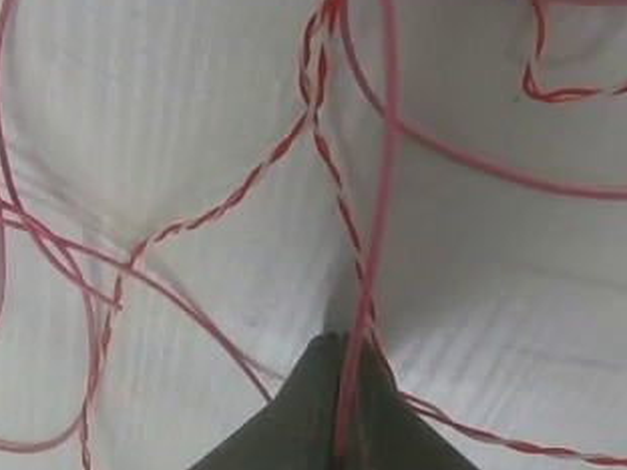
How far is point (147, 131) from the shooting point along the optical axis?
13.8 centimetres

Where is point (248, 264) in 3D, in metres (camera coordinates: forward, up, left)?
(0.146, -0.006, 0.012)

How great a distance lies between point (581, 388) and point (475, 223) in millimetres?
39

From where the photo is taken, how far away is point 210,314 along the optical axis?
15.4 cm

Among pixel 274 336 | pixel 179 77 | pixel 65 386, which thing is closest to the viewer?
pixel 179 77

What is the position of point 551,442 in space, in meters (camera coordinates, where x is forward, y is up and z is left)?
(0.149, -0.041, -0.046)

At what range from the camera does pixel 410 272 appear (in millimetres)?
139

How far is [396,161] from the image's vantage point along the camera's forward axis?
13.0 cm

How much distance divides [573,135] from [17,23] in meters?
0.093

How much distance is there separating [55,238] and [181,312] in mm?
28

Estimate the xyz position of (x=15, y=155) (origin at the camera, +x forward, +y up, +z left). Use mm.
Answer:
(148, 15, 55)

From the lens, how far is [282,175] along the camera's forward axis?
136 mm

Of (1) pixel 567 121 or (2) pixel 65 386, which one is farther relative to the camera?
(2) pixel 65 386

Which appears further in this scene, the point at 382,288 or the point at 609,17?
the point at 382,288

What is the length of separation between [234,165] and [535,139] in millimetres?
51

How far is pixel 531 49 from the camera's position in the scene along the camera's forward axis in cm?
11.6

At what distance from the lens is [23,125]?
0.144 m

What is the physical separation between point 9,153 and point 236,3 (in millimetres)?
54

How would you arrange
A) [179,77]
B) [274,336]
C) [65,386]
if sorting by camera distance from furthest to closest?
[65,386], [274,336], [179,77]

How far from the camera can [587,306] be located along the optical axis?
134mm

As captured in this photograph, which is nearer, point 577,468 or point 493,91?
point 493,91

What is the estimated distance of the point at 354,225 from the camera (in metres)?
0.137
